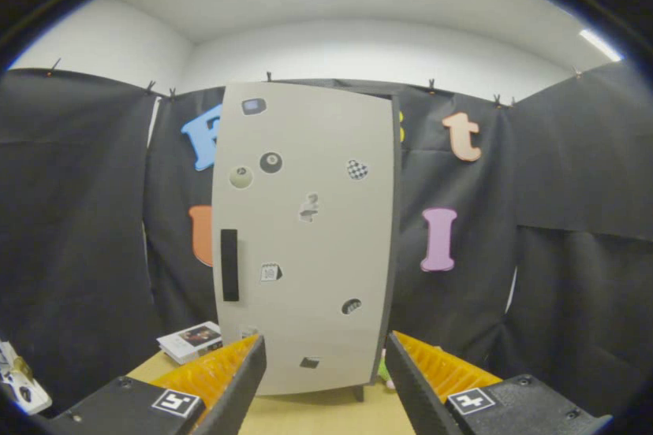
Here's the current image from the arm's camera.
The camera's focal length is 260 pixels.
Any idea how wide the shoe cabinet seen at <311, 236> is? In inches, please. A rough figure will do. The shoe cabinet seen at <311, 236> measures 15 in across.
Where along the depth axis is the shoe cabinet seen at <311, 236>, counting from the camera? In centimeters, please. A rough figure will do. In this image, the depth of the shoe cabinet seen at <311, 236> is roughly 50 cm.
